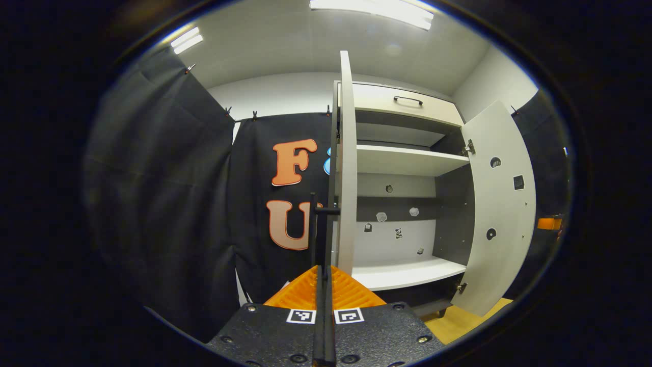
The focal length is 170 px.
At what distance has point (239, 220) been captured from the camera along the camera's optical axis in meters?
0.58

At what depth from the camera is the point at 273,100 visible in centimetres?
81.7

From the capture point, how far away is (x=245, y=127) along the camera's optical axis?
59.4cm

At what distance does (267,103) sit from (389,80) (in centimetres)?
83.1

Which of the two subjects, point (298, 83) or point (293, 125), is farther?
point (298, 83)

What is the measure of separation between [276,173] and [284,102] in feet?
1.79

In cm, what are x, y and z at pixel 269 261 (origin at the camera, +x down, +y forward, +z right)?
(33.6, 54.9, -21.8)

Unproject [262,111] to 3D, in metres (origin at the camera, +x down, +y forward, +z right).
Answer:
(-0.489, 0.808, -0.362)

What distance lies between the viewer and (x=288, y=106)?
31.66 inches

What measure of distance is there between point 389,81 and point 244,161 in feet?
3.51

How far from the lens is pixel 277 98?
818 millimetres

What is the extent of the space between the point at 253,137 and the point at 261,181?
214 millimetres

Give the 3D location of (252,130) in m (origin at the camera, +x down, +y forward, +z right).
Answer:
(-0.260, 0.594, -0.301)

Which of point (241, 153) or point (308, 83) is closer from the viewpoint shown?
point (241, 153)

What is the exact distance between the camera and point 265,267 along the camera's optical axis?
1.802ft

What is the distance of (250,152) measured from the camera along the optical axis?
591mm

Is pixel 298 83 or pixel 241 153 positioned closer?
pixel 241 153

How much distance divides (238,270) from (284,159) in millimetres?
580

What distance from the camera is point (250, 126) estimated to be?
0.59 m

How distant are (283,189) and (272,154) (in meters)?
0.16

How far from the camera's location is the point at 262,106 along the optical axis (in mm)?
815
